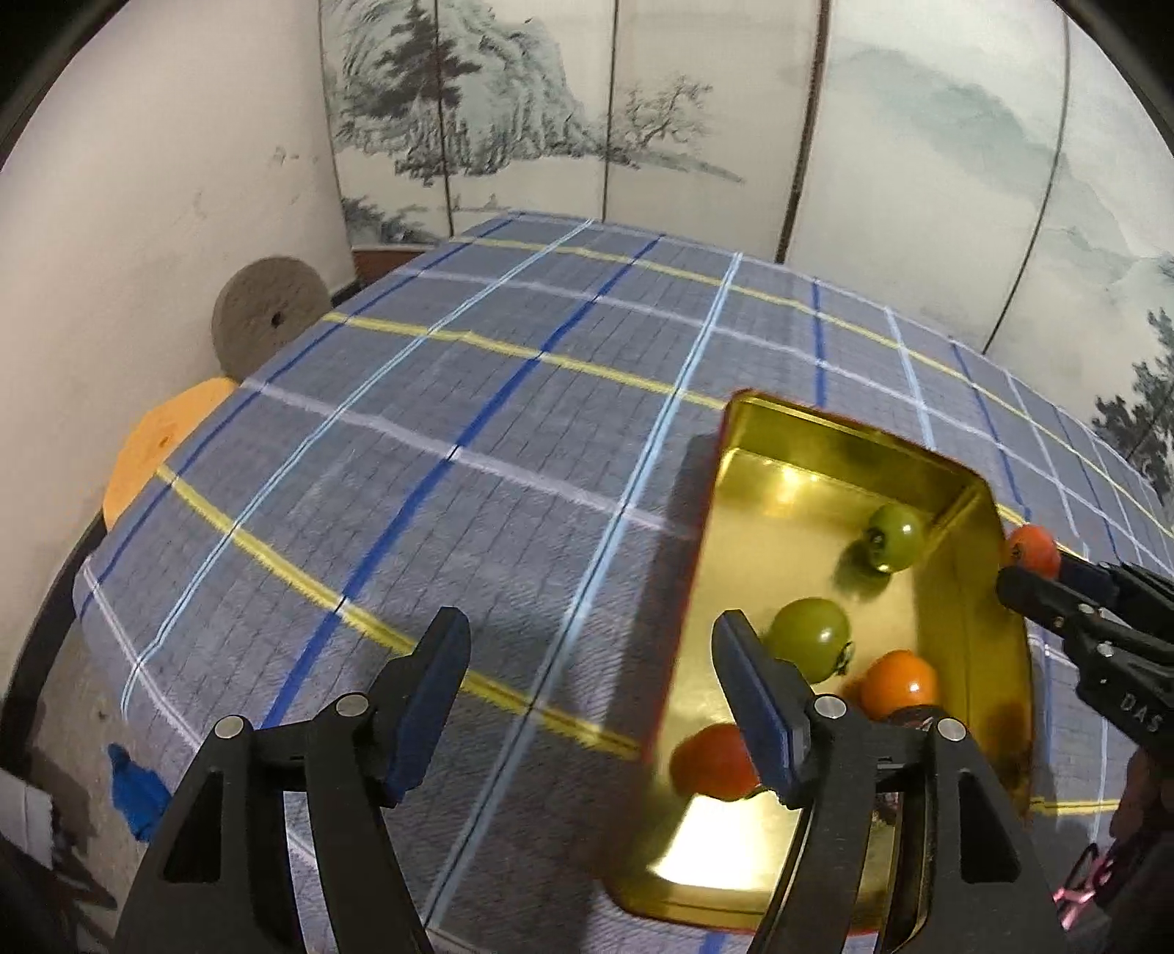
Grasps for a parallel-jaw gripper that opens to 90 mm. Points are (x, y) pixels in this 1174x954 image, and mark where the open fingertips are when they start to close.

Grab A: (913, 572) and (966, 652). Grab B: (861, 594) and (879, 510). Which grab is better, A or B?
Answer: B

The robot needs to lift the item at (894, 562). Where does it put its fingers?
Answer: [[833, 547], [923, 552]]

